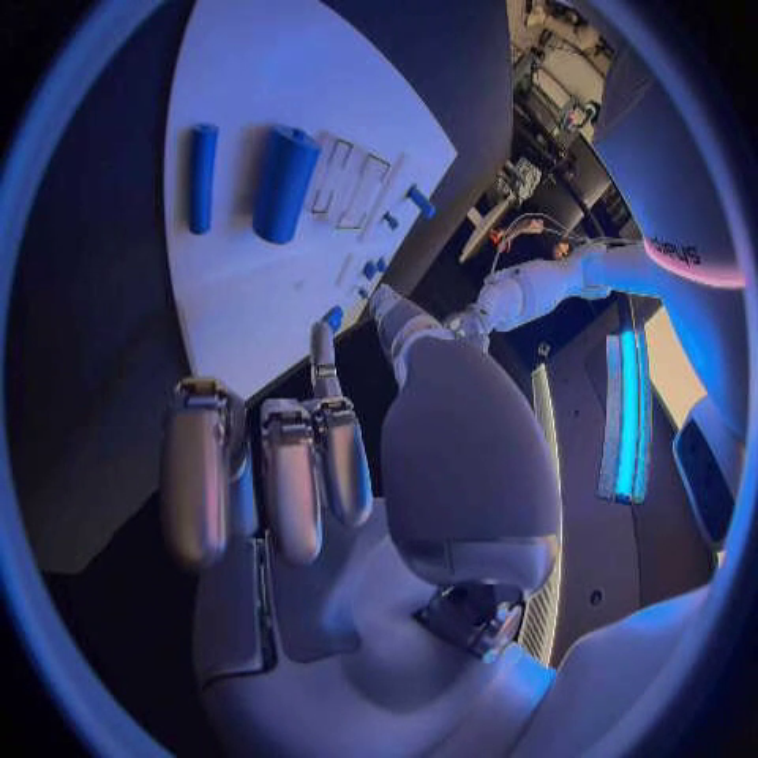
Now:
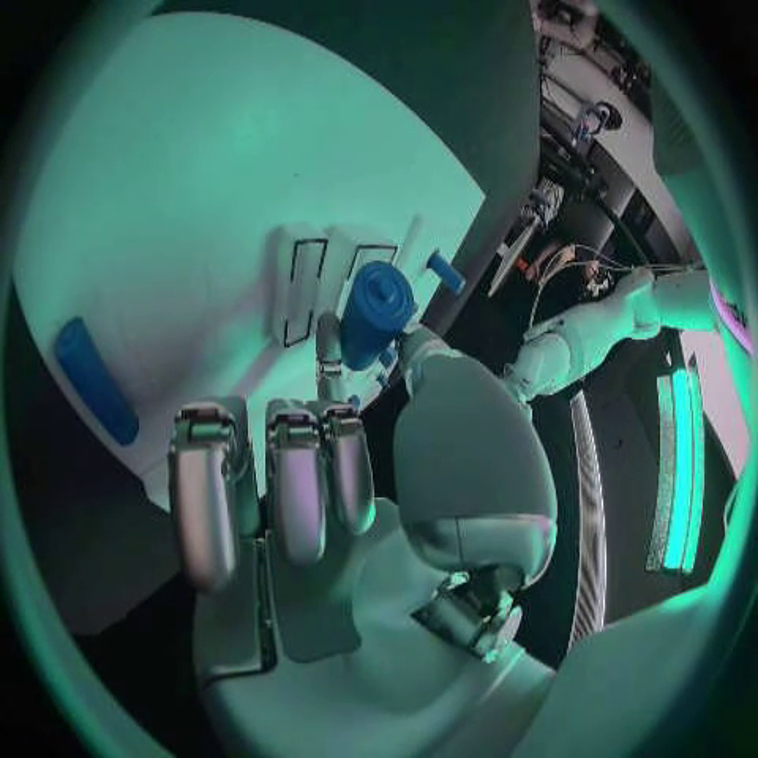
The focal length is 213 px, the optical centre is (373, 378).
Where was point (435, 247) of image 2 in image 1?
[413, 181]
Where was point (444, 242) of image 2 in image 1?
[421, 180]
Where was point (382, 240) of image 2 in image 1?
[381, 157]
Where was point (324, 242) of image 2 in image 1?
[350, 146]
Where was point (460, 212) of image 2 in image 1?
[435, 160]
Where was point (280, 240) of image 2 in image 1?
[324, 138]
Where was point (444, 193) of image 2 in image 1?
[424, 141]
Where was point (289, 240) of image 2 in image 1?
[332, 138]
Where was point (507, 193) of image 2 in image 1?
[479, 157]
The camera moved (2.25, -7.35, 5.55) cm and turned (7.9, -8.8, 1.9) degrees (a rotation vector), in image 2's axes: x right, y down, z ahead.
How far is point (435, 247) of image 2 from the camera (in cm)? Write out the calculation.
Match in image 1: (413, 181)
Lens distortion: too large to triangulate
Estimated depth: about 21.0 cm
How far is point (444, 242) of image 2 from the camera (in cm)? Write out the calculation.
Match in image 1: (421, 180)
Lens distortion: too large to triangulate
Estimated depth: about 22.2 cm
